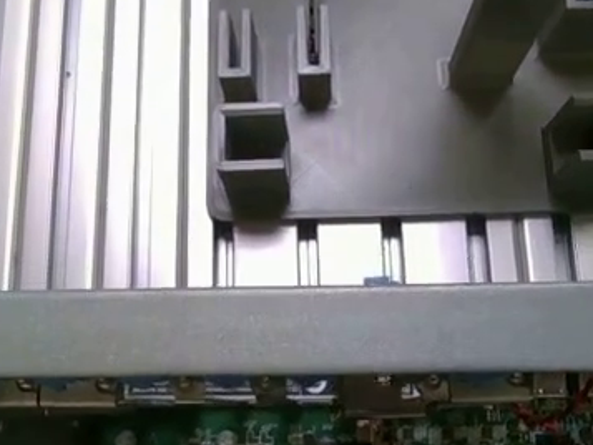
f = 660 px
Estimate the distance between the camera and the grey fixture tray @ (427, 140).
31.1 cm.
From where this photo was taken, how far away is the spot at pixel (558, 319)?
12.1 cm.
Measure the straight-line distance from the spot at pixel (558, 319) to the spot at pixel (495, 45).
18.8 cm.
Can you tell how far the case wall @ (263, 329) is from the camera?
12.1 cm.
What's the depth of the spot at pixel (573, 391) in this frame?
25.3 cm.
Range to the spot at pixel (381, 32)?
32.6 cm.
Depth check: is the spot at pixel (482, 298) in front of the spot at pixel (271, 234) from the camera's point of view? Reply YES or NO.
YES.
